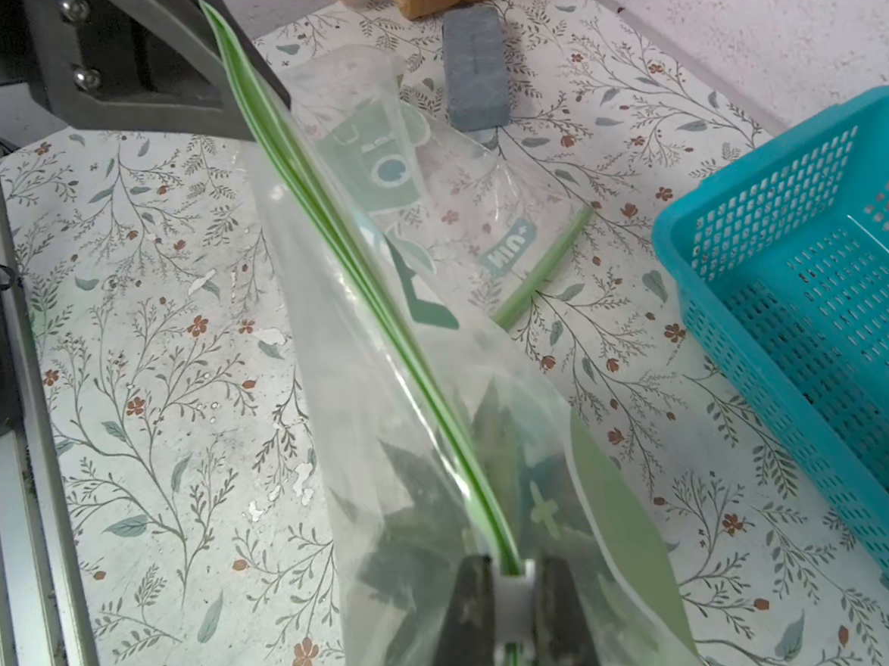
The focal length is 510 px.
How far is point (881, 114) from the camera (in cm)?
41.2
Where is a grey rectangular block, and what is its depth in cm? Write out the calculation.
Location: (478, 85)
Endpoints: (445, 70), (505, 64)
Size in pixels = √((505 − 445)² + (70 − 64)²) = 60 px
Physical size ≈ 6.7 cm
Distance from the camera = focal length × physical size / size in pixels = 510 × 6.7 / 60 = 57.0 cm
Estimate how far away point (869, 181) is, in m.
0.45
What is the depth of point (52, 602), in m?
0.37
